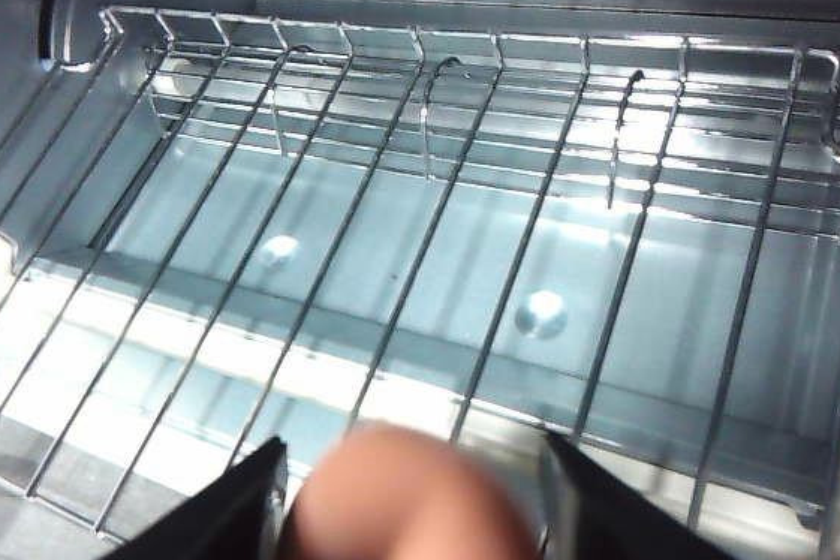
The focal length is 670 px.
Guess how far the egg at [408, 538] is from the lens. (Unit: meters) No need to be exact.
Answer:
Estimated at 0.09 metres.
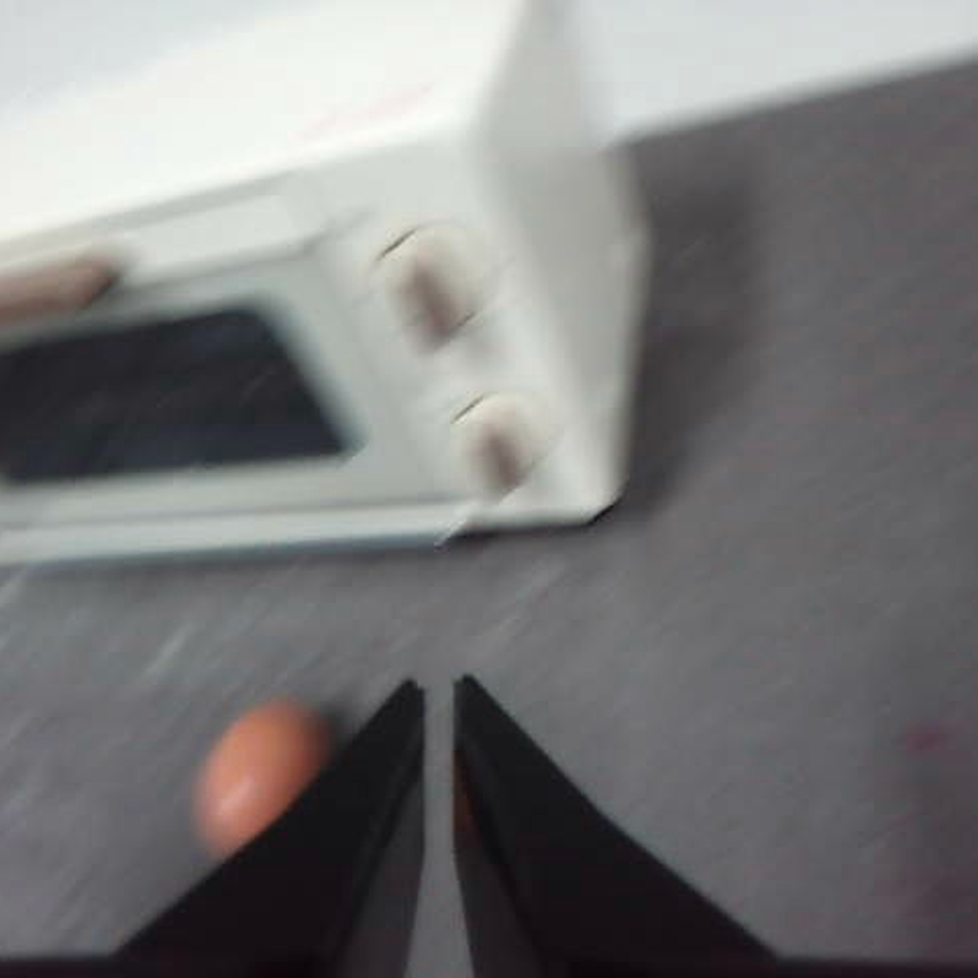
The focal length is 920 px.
Guess how far the egg at [259, 771] is from the lens. (Unit: meters) No need to be exact.
Answer:
Estimated at 0.34 metres.
